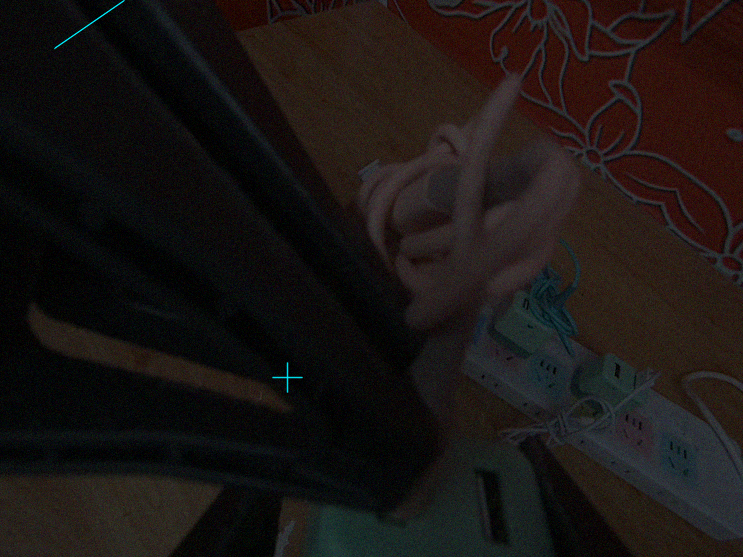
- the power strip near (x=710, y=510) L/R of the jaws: Right.
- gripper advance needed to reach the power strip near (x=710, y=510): 0.137 metres.
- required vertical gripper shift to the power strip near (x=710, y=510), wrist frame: Down by 0.259 metres.
